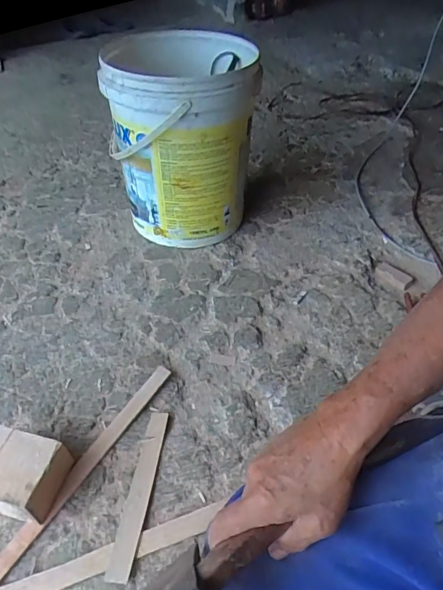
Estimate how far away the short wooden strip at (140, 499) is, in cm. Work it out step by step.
Edges: (162, 412), (115, 583)
Real size: about 24.7 cm
Size in the image = sqrt((162 - 115)^2 + (583 - 412)^2) = 177 px
Focal length: about 460 px
Distance = focal length * real size / size in the image = 460 * 24.7 / 177 = 64.2 cm
